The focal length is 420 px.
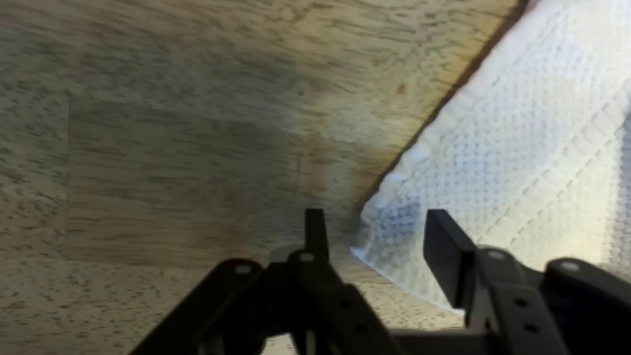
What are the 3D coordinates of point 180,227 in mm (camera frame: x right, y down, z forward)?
(-52, 19, 160)

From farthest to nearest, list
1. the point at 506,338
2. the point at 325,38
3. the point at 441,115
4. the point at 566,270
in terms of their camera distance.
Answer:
1. the point at 441,115
2. the point at 325,38
3. the point at 566,270
4. the point at 506,338

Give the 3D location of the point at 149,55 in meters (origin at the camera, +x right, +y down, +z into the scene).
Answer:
(-0.053, -0.039, 0.133)

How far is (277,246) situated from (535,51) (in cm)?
12.3

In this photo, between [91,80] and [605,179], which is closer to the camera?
[91,80]

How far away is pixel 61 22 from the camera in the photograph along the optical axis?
0.124 metres

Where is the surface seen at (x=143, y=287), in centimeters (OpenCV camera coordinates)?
(-6.9, 4.4, 16.7)

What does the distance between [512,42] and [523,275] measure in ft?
0.278

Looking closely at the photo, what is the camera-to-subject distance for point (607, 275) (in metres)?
0.118

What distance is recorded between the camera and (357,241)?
0.179 metres

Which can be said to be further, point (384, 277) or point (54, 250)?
point (384, 277)

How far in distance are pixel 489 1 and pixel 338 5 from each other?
0.055 m

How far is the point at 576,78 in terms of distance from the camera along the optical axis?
0.169 meters

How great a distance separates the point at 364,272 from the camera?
18.9cm

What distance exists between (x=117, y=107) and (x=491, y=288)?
0.404 ft

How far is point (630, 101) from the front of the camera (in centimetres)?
17.9

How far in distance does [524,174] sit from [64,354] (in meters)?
0.208

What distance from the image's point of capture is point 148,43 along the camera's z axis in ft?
0.433

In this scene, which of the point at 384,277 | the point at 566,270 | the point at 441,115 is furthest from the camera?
the point at 384,277

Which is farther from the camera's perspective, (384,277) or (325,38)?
(384,277)

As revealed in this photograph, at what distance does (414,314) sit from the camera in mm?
206

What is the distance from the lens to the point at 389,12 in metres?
0.145

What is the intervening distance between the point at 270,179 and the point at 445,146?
0.230 feet
